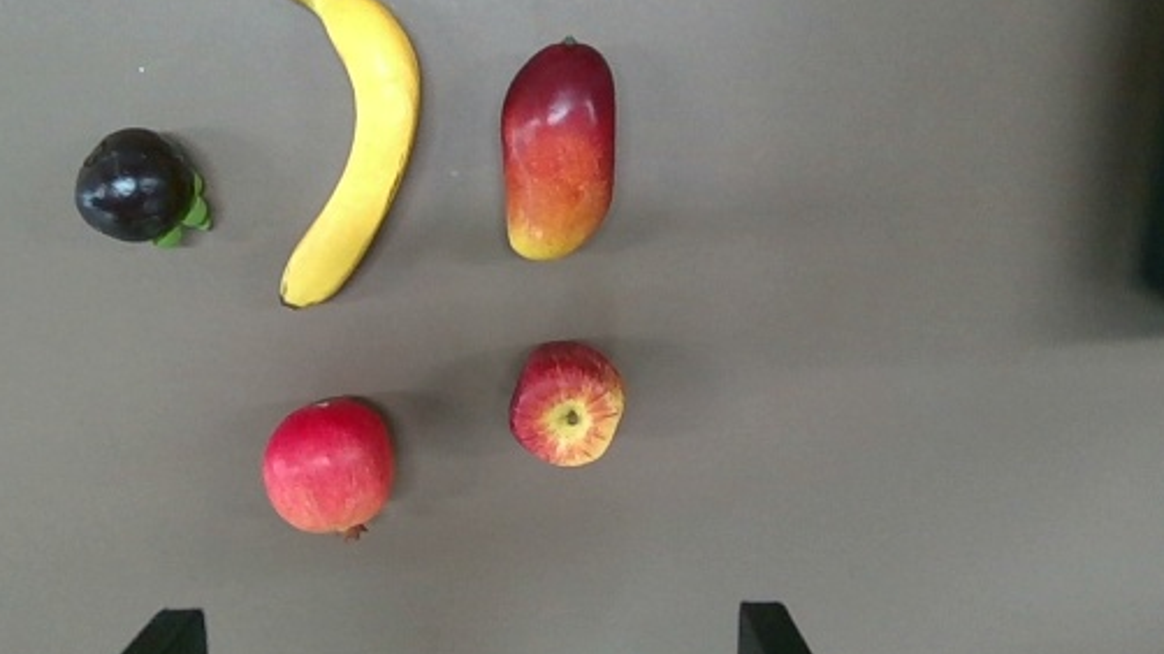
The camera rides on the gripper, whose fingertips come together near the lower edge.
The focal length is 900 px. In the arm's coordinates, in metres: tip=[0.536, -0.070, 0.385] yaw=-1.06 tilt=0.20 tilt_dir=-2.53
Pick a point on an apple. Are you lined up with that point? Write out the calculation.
Apple: pixel (566, 404)
Spot straight below the gripper: (504, 203)
Gap right in the image ≈ 0.034 m
Gap up in the image ≈ -0.106 m
Image right, in the arm's axes = (cos(yaw), sin(yaw)) = (cos(-1.06), sin(-1.06)) = (0.489, -0.872)
Image up, in the arm's axes = (-sin(yaw), cos(yaw)) = (0.872, 0.489)
Move = gap right × image right + gap up × image up = 0.034 × (0.489, -0.872) + (-0.106) × (0.872, 0.489) = (-0.076, -0.081) m
Target = tip + move = (0.536, -0.070) + (-0.076, -0.081) = (0.460, -0.151) m
Length of the move = √((-0.076)² + (-0.081)²) = 0.111 m
Lined up (within 0.02 m)? 0.111 ≥ 0.02, so no
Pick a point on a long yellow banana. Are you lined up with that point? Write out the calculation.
Long yellow banana: pixel (376, 54)
Spot straight below the gripper: (504, 203)
Gap right in the image ≈ -0.066 m
Gap up in the image ≈ 0.089 m
Image right, in the arm's axes = (cos(yaw), sin(yaw)) = (cos(-1.06), sin(-1.06)) = (0.489, -0.872)
Image up, in the arm's axes = (-sin(yaw), cos(yaw)) = (0.872, 0.489)
Move = gap right × image right + gap up × image up = -0.066 × (0.489, -0.872) + 0.089 × (0.872, 0.489) = (0.045, 0.101) m
Target = tip + move = (0.536, -0.070) + (0.045, 0.101) = (0.581, 0.031) m
Length of the move = √(0.045² + 0.101²) = 0.111 m
Lined up (within 0.02 m)? 0.111 ≥ 0.02, so no
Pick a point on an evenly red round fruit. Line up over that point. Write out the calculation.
Evenly red round fruit: pixel (330, 455)
Spot straight below the gripper: (504, 203)
Gap right in the image ≈ -0.102 m
Gap up in the image ≈ -0.133 m
Image right, in the arm's axes = (cos(yaw), sin(yaw)) = (cos(-1.06), sin(-1.06)) = (0.489, -0.872)
Image up, in the arm's axes = (-sin(yaw), cos(yaw)) = (0.872, 0.489)
Move = gap right × image right + gap up × image up = -0.102 × (0.489, -0.872) + (-0.133) × (0.872, 0.489) = (-0.166, 0.024) m
Target = tip + move = (0.536, -0.070) + (-0.166, 0.024) = (0.370, -0.046) m
Length of the move = √((-0.166)² + 0.024²) = 0.168 m
Already lined up (within 0.02 m)? 0.168 ≥ 0.02, so no
